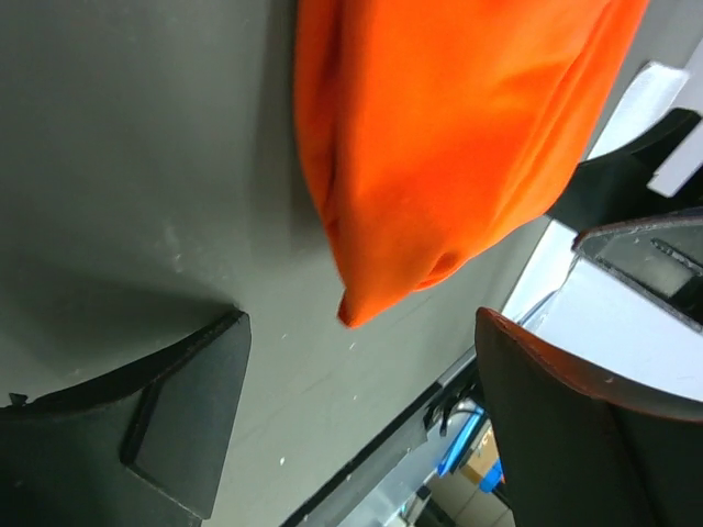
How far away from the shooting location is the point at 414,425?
0.492 m

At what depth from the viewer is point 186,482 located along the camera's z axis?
0.096 m

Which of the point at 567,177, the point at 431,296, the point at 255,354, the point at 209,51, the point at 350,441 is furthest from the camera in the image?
the point at 350,441

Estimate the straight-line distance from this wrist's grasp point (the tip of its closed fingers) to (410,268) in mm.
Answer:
28

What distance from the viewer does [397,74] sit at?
103 millimetres

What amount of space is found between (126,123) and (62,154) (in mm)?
14

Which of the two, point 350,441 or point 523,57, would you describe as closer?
point 523,57

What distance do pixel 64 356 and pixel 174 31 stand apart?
0.084 metres

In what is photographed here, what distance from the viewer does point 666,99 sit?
493 mm

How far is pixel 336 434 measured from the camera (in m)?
0.314

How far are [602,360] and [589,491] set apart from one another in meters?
0.822

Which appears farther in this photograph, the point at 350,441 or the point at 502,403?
the point at 350,441

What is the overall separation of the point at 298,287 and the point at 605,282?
69.7cm

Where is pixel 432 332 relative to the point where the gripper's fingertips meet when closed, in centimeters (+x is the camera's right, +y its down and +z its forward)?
(5.9, 3.5, 19.3)

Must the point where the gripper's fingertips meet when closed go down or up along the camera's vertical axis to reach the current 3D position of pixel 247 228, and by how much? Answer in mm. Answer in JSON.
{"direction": "up", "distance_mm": 30}

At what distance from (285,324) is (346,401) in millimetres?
130

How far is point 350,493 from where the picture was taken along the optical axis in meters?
0.445

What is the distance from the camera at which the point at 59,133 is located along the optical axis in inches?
3.17

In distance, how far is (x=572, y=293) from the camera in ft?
2.490

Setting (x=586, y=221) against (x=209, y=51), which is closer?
(x=209, y=51)

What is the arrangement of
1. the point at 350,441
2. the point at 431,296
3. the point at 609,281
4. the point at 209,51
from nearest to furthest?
the point at 209,51 < the point at 431,296 < the point at 350,441 < the point at 609,281

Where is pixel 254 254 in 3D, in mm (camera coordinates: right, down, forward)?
(-33, -3, 140)

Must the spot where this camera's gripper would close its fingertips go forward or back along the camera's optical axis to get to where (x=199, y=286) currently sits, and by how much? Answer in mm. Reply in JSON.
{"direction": "back", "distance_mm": 20}

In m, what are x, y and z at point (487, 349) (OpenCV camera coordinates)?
(0.039, 0.026, 0.130)

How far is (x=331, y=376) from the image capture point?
242 mm

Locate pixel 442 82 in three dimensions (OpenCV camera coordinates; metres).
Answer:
(0.022, -0.048, 0.112)
